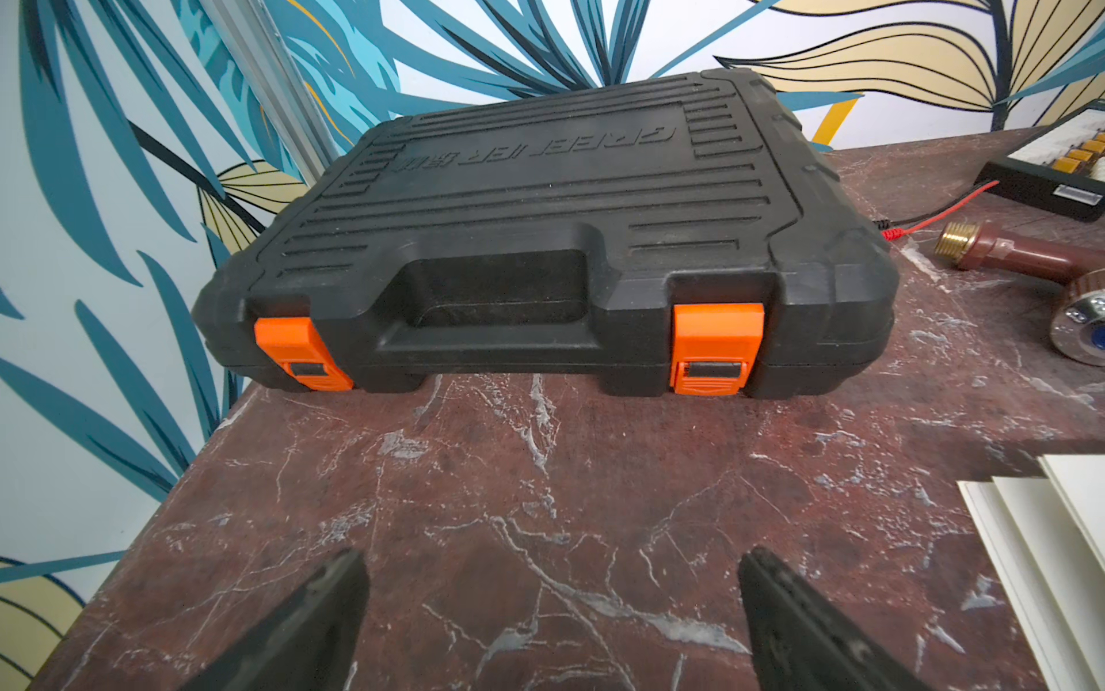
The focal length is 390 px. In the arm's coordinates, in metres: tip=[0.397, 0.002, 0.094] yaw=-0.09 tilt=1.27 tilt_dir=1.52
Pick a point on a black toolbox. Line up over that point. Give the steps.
Black toolbox: pixel (515, 236)
Where the gripper would land: (578, 640)
Gap right in the image ≈ -0.019 m
Gap up in the image ≈ 0.155 m
Image right, in the arm's axes = (cos(yaw), sin(yaw)) = (cos(-0.09), sin(-0.09)) = (0.996, -0.090)
Image up, in the arm's axes = (-sin(yaw), cos(yaw)) = (0.090, 0.996)
Move = gap right × image right + gap up × image up = -0.019 × (0.996, -0.090) + 0.155 × (0.090, 0.996) = (-0.005, 0.156) m
Target = tip + move = (0.397, 0.002) + (-0.005, 0.156) = (0.392, 0.158) m
Length of the move = √((-0.005)² + 0.156²) = 0.156 m
Lined up before moving (within 0.02 m)? 0.156 ≥ 0.02, so no
